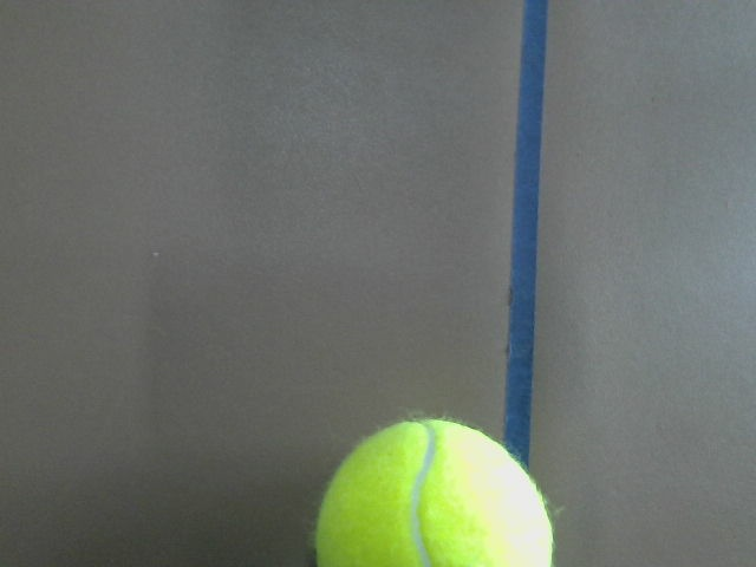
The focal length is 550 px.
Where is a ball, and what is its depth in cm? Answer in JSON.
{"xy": [429, 493], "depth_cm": 14.0}
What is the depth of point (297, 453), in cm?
19.7
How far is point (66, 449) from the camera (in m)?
0.19
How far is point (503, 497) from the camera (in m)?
0.14
